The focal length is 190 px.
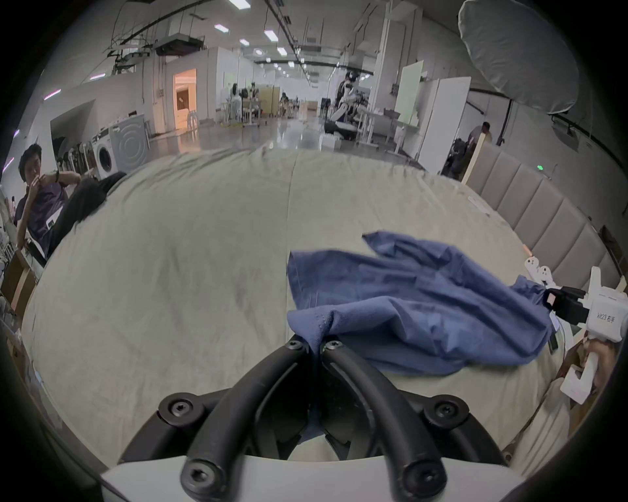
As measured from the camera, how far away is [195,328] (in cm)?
20.4

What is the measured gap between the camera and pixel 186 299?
0.759 feet

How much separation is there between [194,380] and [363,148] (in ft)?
12.458

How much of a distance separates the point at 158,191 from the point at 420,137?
3.926 m

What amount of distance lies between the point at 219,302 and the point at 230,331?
48 millimetres

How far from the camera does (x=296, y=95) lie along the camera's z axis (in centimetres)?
492.0

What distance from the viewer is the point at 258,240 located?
339 mm

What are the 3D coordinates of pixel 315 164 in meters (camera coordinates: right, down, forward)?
(0.004, -0.337, 0.671)

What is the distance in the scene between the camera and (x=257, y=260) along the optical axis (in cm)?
30.4

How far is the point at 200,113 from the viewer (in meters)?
4.420

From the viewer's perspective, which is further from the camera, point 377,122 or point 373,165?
point 377,122

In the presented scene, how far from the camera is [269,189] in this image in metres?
0.485

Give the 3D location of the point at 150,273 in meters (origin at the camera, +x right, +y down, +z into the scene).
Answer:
(-0.292, 0.039, 0.248)

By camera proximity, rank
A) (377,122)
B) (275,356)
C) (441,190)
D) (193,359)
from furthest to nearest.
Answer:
(377,122) → (441,190) → (193,359) → (275,356)

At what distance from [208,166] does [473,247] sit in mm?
956

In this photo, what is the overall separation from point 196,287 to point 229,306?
0.225 feet

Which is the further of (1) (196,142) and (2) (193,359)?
(1) (196,142)

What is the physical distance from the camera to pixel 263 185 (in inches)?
19.81

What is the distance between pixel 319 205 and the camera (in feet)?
1.477

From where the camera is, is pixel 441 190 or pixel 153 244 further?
pixel 441 190

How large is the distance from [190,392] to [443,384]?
1.059 feet

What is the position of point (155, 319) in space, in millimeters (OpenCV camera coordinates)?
(-234, 100, 197)

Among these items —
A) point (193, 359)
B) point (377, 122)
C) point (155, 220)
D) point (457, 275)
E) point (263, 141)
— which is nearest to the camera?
point (193, 359)
